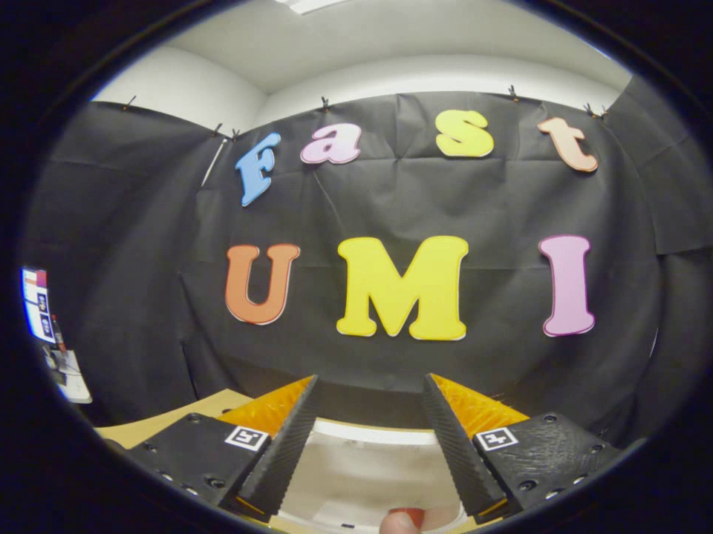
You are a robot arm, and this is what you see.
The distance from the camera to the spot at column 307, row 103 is 119.2 cm.
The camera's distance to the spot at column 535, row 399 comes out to 40.6 cm.
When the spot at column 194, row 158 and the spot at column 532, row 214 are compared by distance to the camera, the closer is the spot at column 532, row 214.
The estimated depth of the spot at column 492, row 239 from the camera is 53.0 cm.
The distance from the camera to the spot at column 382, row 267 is 61.6 cm.
